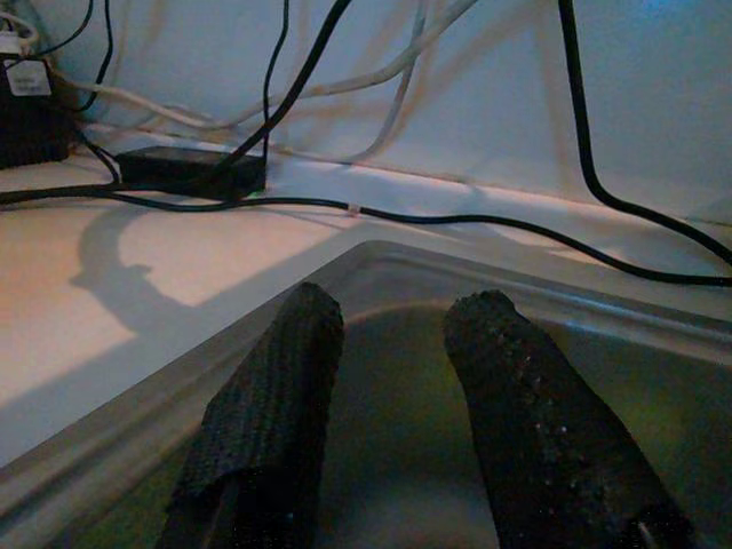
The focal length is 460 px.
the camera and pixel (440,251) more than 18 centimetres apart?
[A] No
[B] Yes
[B]
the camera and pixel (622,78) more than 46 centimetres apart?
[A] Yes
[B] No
[B]
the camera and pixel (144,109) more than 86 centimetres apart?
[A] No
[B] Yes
[A]
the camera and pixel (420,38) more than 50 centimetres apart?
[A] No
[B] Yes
[A]
